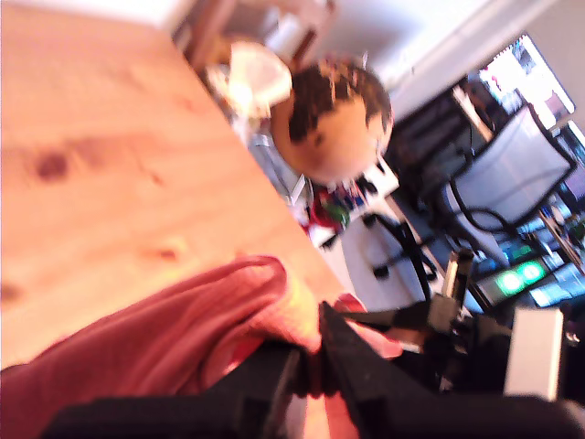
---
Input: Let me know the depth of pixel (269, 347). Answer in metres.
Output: 0.10 metres
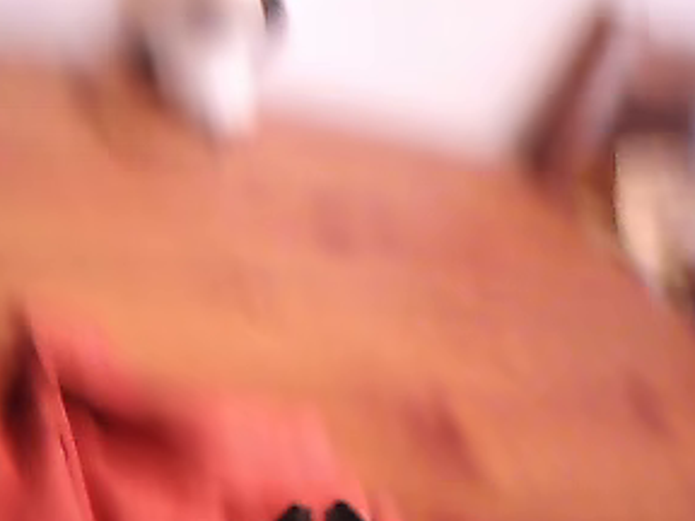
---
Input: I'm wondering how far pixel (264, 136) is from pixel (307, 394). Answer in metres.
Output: 0.32 metres
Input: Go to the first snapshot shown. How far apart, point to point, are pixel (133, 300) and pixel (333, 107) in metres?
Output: 0.51 metres
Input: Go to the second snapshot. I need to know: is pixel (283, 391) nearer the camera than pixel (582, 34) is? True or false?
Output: True
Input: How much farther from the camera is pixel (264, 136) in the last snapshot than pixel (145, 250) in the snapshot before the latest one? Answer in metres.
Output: 0.38 metres
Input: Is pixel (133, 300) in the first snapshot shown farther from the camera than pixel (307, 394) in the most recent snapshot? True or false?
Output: False
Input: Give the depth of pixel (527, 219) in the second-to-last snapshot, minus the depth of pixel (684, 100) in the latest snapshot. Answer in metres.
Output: 1.14 metres
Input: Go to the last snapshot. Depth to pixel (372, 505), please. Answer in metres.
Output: 0.48 metres
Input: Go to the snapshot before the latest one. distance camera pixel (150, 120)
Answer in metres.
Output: 0.54 metres
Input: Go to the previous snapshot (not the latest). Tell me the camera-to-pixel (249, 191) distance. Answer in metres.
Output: 0.61 metres
